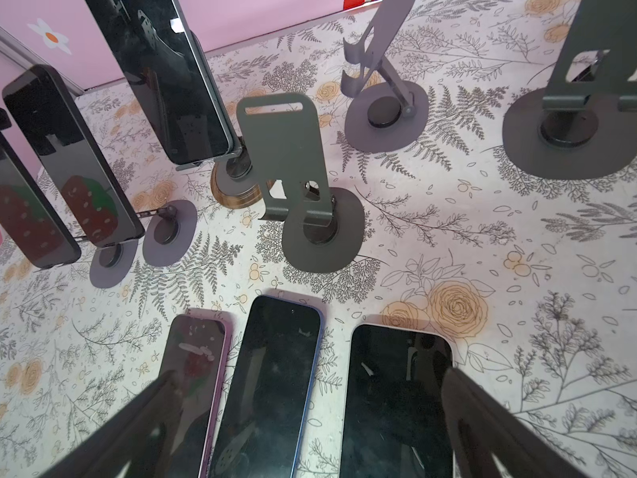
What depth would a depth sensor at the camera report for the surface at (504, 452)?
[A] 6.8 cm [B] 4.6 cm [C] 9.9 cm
[A] 6.8 cm
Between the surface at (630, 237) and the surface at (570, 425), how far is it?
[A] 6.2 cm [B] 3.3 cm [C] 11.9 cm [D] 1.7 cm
[C] 11.9 cm
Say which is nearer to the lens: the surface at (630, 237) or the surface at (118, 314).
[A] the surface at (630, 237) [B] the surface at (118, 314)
[A] the surface at (630, 237)
